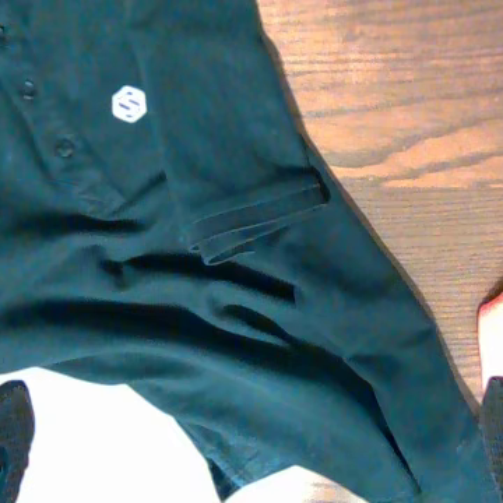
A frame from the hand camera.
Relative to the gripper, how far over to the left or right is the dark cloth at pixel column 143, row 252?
Roughly 8.4 cm to the left.
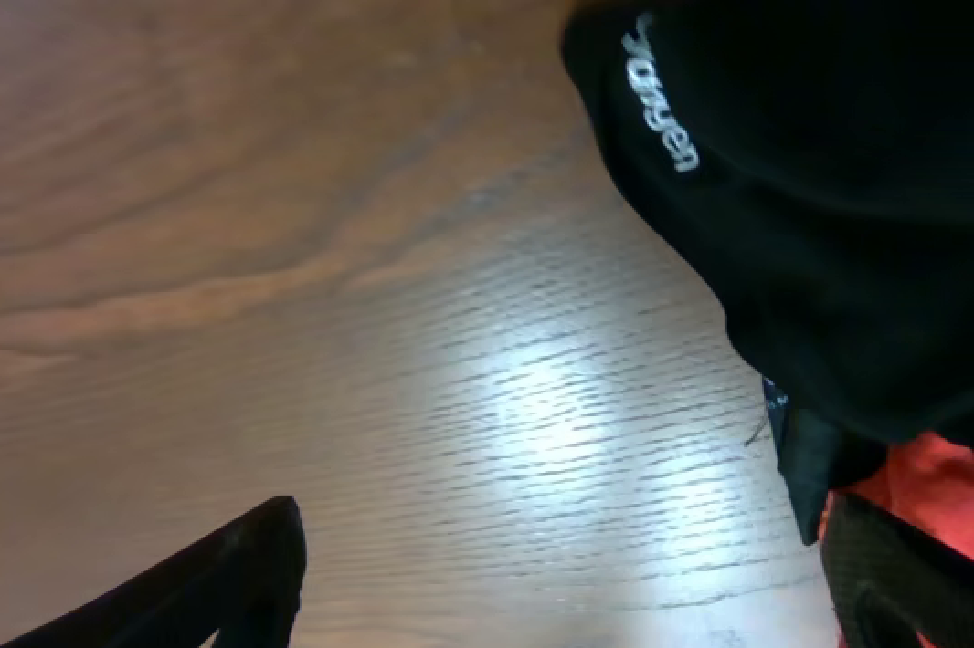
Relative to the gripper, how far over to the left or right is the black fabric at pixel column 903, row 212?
Roughly 8.0 cm to the right.
